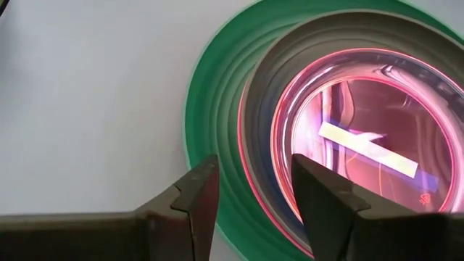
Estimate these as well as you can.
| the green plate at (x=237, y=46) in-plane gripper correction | 0.006 m left, 0.053 m up |
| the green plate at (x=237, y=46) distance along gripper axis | 0.121 m |
